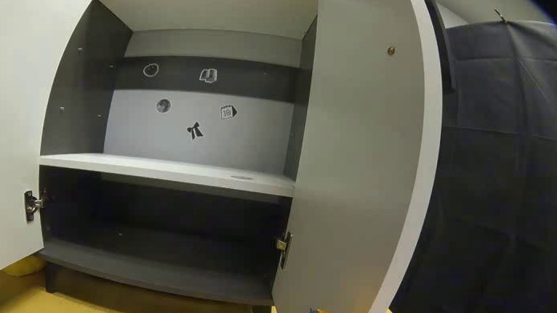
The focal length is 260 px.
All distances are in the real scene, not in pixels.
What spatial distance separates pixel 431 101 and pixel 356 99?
0.329 feet

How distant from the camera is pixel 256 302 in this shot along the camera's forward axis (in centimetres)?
40.2

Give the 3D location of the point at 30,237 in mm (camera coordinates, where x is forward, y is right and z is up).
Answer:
(283, -461, -143)

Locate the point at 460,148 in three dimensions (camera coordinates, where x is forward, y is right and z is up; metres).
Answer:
(0.797, 0.694, 0.075)

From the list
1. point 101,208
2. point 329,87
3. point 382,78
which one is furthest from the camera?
point 101,208

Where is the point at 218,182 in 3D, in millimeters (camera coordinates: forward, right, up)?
(378, -91, -44)

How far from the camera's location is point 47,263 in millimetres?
359

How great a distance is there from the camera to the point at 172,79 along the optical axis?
609 millimetres

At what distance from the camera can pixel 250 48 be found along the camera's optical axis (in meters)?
0.638

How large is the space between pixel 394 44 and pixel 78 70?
57.3 cm

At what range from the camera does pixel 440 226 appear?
0.799 meters

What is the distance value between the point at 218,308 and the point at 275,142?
0.473 m

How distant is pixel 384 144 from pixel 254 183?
0.253 m

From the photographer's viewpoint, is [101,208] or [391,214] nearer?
[391,214]

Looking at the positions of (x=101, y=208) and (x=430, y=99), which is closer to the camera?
(x=430, y=99)

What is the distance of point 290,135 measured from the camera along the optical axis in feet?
2.056

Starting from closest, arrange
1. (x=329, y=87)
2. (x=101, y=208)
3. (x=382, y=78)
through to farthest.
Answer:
(x=382, y=78) → (x=329, y=87) → (x=101, y=208)

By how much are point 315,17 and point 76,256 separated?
798mm

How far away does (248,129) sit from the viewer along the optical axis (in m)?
0.635

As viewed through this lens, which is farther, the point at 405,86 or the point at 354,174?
the point at 354,174

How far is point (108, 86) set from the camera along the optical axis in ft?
1.808

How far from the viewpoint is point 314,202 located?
0.296m

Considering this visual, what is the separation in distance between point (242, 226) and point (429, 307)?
837mm
